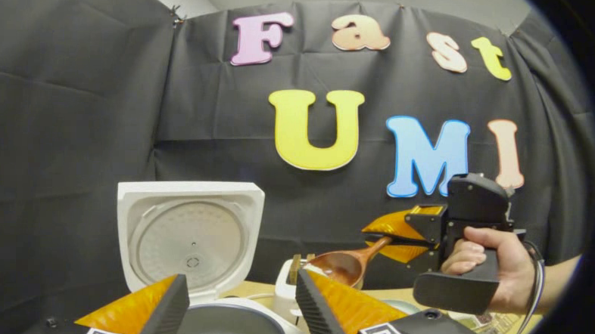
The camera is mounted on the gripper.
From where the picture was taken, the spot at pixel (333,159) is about 87.1 centimeters away.
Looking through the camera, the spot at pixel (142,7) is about 76.4 centimeters away.
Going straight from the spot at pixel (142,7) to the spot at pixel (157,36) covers 21.4 centimeters.
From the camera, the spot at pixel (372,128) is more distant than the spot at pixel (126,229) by 61.5 centimeters.
